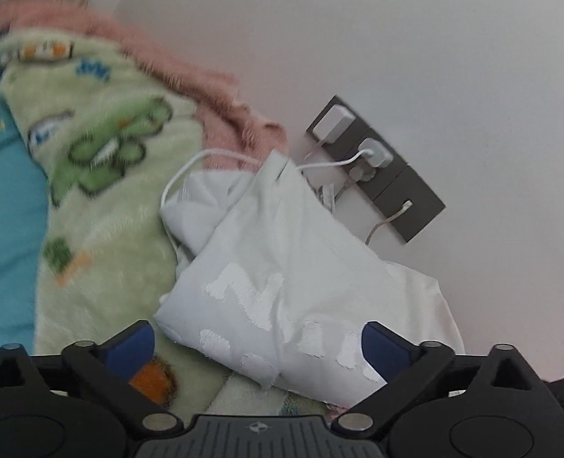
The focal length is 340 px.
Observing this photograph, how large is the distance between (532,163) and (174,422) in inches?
20.03

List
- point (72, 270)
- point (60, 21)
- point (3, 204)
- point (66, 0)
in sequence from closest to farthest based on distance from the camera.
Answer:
1. point (72, 270)
2. point (3, 204)
3. point (60, 21)
4. point (66, 0)

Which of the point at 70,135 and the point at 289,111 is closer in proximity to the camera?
the point at 70,135

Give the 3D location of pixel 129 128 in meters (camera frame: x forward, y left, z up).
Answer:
(0.364, 0.183, 0.124)

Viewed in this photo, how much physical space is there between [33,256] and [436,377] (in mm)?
393

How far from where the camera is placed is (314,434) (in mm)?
56

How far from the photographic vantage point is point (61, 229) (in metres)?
0.273

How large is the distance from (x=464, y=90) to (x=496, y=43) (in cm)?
10.1

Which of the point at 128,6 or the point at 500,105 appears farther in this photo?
the point at 128,6

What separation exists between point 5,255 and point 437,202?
571 mm

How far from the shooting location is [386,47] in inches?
18.31

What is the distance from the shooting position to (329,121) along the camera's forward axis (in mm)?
517

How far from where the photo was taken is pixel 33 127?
37.4cm

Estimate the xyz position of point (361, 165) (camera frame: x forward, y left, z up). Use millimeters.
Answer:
(507, -124, 100)

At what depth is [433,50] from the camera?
42.4 cm

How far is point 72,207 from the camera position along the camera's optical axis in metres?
0.291

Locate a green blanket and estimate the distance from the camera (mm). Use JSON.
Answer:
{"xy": [107, 219], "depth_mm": 280}

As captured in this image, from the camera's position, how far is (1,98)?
0.401 m
